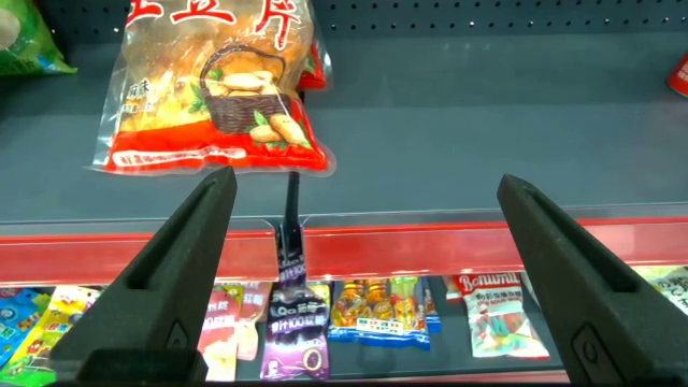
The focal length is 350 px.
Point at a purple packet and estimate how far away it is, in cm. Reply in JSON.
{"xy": [295, 355], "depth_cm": 56.8}
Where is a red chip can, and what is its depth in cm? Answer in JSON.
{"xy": [677, 80], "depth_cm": 35.4}
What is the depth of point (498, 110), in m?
0.333
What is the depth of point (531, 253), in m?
0.104
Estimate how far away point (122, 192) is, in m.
0.266
